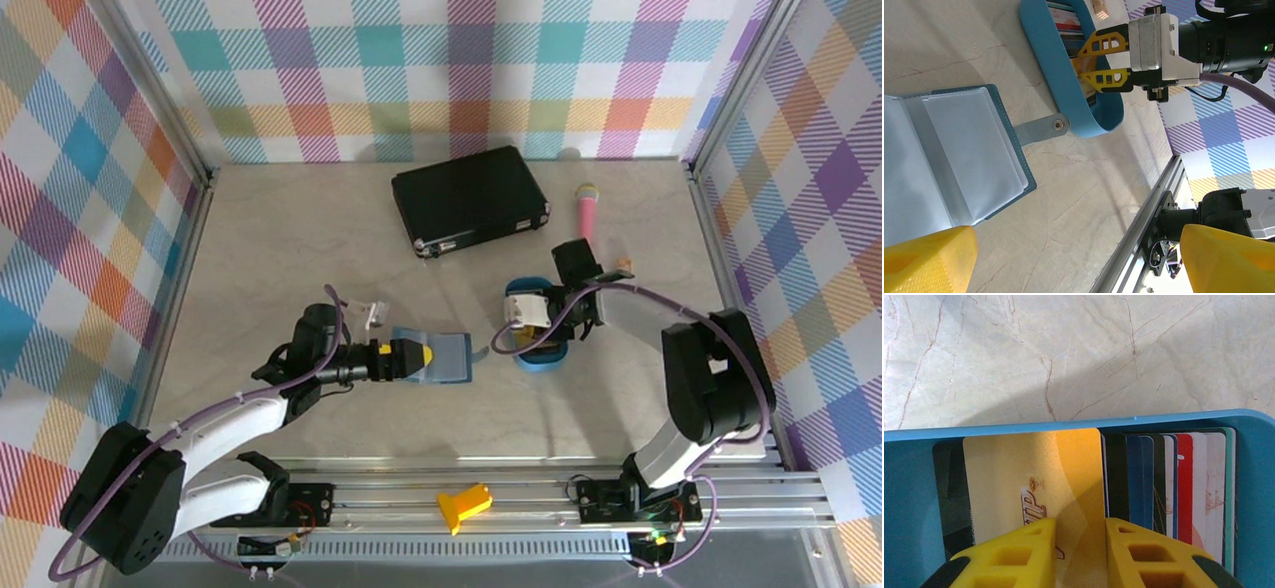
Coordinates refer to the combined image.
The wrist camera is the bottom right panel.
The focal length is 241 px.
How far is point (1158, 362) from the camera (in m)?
0.130
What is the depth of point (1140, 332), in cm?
12.6
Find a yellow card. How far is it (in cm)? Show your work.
Pixel: (1031, 472)
Edge pixels: (970, 515), (1104, 507)
Span in pixels = √((1104 - 970)² + (515 - 507)²) = 134 px
Real span ≈ 5.1 cm
Distance = focal length · real span / span in pixels = 241 · 5.1 / 134 = 9.2 cm
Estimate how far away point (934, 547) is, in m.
0.101
